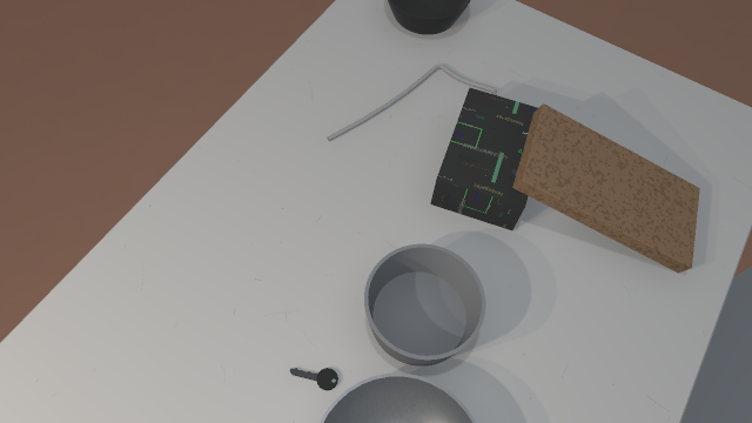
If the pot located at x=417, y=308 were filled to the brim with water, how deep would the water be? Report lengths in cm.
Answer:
~4.6 centimetres
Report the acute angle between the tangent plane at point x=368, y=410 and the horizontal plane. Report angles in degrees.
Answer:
~38°
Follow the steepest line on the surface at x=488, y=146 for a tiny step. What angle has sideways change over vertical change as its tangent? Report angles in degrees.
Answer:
~90°
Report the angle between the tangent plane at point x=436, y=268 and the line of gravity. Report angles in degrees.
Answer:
~9°
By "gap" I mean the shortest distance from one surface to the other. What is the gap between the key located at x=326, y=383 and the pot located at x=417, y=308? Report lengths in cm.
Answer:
~4.8 centimetres
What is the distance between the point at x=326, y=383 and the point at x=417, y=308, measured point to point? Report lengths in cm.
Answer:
~11.4 centimetres
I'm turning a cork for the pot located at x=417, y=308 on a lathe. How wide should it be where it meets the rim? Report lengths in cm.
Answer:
~10.4 centimetres
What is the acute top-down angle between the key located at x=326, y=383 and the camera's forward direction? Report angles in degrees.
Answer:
~90°
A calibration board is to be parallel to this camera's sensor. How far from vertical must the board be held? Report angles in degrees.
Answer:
~61°
